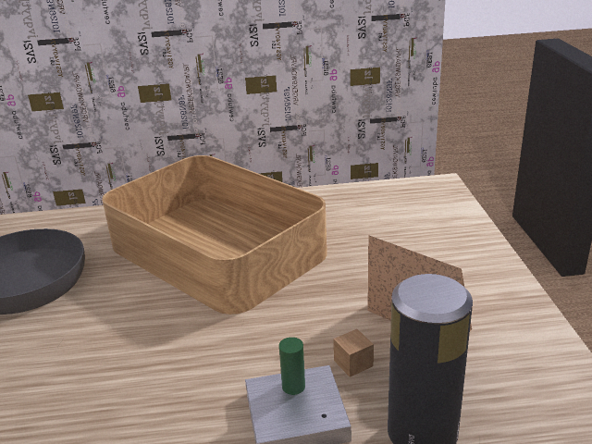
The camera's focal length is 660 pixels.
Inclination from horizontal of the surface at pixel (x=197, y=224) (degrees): 0
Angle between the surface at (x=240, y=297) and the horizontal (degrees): 90
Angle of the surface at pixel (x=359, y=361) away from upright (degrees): 0
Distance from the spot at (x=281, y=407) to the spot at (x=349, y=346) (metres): 0.083
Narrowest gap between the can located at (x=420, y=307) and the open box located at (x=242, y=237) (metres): 0.192
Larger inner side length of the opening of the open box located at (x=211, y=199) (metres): 0.219
